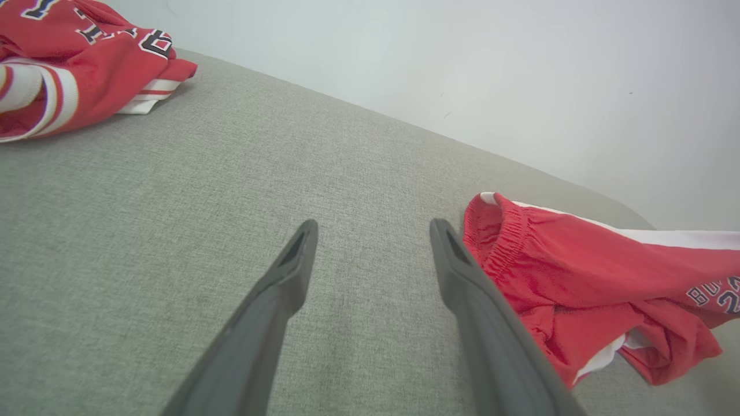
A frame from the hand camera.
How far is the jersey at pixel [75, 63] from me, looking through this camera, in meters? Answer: 0.191 meters.
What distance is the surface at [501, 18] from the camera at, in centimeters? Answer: 52.9 centimeters.
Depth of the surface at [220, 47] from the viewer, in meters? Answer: 0.542 meters.
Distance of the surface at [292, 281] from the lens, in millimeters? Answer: 83 millimeters.
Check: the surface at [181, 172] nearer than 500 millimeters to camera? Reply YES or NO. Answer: YES.
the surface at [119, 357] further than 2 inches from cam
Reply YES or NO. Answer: YES.
